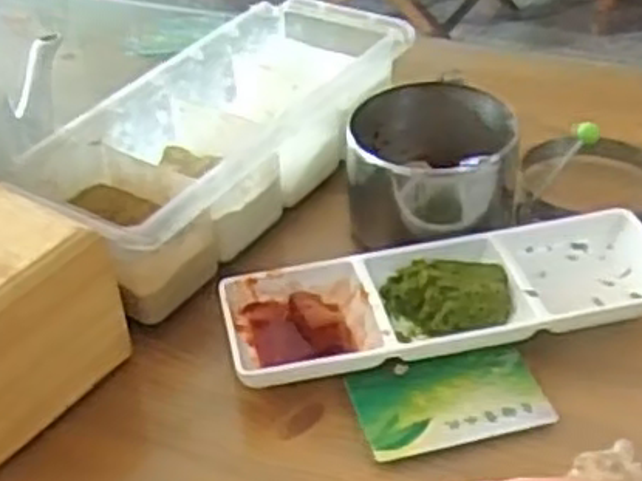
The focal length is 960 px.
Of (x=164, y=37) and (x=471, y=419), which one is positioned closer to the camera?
(x=471, y=419)

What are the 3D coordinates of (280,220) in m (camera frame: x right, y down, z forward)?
(-0.024, -0.012, 0.567)

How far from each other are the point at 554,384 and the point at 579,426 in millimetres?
25

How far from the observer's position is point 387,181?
518 mm

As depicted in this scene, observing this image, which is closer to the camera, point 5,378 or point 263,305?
point 5,378

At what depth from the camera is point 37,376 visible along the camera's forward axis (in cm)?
42.9

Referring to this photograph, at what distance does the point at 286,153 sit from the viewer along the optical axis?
1.796ft

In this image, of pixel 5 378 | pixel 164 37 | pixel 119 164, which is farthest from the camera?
pixel 164 37

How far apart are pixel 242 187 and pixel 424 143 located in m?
0.124

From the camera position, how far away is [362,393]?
45.8 centimetres

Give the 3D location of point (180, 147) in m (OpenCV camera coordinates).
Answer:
(-0.087, -0.058, 0.591)

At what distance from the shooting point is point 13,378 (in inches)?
16.42

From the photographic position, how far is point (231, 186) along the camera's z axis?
0.502m

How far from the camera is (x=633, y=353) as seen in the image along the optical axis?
0.476 meters

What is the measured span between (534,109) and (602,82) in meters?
0.053

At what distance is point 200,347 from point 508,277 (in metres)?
0.162

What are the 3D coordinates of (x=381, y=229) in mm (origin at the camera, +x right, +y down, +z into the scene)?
(33, -6, 536)

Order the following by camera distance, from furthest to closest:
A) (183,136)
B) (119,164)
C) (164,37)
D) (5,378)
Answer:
(164,37)
(183,136)
(119,164)
(5,378)

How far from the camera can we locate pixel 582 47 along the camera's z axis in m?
2.402

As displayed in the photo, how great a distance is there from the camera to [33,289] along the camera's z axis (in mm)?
414

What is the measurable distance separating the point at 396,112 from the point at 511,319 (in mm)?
144

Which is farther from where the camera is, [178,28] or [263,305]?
[178,28]

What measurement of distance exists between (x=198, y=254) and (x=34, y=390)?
11.8 cm
